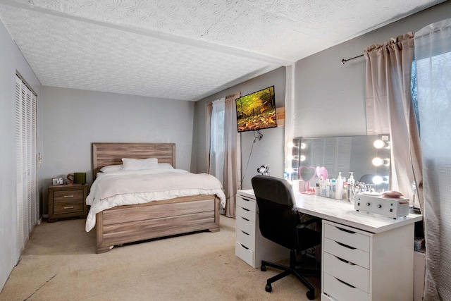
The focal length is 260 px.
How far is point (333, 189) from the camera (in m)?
2.584
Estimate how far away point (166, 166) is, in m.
5.344
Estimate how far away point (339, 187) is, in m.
2.514
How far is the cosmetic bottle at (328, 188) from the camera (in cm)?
263.7
